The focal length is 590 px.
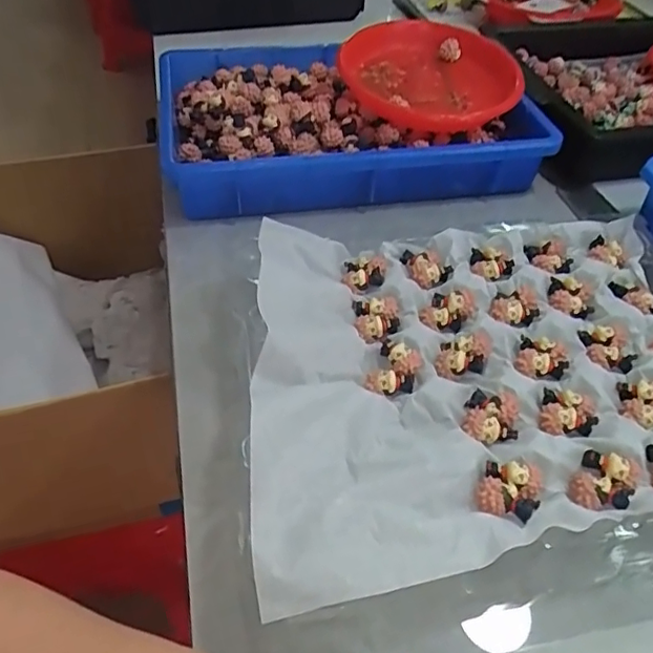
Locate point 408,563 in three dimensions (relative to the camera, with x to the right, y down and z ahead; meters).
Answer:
(0.039, 0.113, 0.280)

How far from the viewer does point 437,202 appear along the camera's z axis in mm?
582

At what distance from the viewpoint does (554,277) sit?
17.67 inches

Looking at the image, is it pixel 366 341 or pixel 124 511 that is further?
pixel 124 511

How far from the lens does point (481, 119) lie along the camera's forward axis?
563mm

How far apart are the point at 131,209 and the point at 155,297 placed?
0.127 metres

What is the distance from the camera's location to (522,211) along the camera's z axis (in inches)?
23.46

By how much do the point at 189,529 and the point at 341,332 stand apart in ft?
0.505

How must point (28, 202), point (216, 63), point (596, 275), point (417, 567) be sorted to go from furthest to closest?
1. point (28, 202)
2. point (216, 63)
3. point (596, 275)
4. point (417, 567)

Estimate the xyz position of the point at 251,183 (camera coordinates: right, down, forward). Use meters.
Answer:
(-0.065, -0.124, 0.506)

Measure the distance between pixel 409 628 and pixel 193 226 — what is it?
0.376m

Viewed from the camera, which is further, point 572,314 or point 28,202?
point 28,202

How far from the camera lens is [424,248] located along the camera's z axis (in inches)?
18.19

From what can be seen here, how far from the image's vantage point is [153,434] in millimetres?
486

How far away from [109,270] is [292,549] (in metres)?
0.667

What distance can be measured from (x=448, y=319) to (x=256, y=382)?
0.149 metres

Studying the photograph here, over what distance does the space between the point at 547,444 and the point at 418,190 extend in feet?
0.995

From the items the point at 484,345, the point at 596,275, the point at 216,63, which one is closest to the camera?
the point at 484,345

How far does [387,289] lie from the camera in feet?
1.396

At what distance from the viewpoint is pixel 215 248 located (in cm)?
51.3

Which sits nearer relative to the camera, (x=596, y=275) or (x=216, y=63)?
(x=596, y=275)

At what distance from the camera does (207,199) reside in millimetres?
516

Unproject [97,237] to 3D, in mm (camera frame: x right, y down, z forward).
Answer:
(-316, -122, 808)
